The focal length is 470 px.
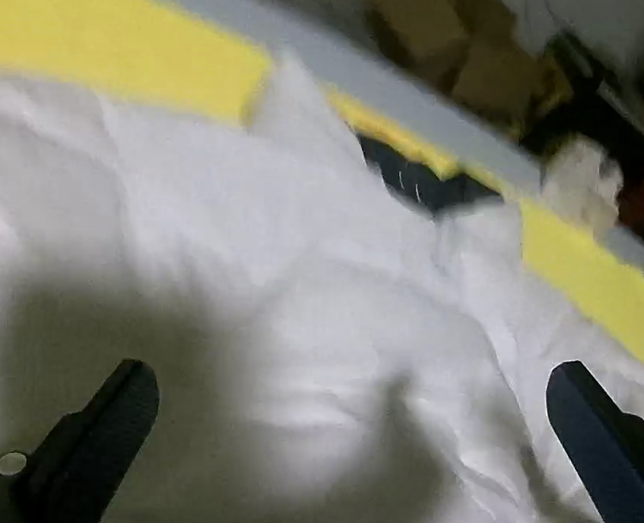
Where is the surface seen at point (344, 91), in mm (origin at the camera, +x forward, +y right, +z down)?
(430, 20, -161)

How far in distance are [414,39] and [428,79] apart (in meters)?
0.112

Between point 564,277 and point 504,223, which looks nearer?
point 504,223

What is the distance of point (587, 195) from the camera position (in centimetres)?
49.7

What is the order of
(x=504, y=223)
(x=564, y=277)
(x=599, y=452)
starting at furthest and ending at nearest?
(x=564, y=277) → (x=504, y=223) → (x=599, y=452)

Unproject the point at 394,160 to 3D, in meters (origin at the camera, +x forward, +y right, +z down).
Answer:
(0.329, 0.052, -0.072)

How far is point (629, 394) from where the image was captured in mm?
286

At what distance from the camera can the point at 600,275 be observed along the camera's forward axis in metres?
0.499

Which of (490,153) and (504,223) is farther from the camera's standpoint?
(490,153)

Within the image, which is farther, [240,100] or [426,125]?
[426,125]

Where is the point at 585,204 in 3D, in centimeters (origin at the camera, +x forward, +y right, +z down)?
(49.4, 30.9, -6.3)

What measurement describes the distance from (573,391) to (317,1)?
4.611 ft

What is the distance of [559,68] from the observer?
1.339 meters

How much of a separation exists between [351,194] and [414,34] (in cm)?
92.9

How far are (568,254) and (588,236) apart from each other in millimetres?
57

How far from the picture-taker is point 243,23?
41.3cm

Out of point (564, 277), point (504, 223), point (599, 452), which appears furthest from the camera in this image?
point (564, 277)

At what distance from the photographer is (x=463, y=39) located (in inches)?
39.62

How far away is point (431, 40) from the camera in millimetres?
1021

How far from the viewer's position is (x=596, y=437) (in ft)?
0.264

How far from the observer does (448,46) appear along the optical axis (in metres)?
1.009

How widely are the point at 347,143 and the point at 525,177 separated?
0.343 m

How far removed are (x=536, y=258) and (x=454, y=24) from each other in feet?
2.694
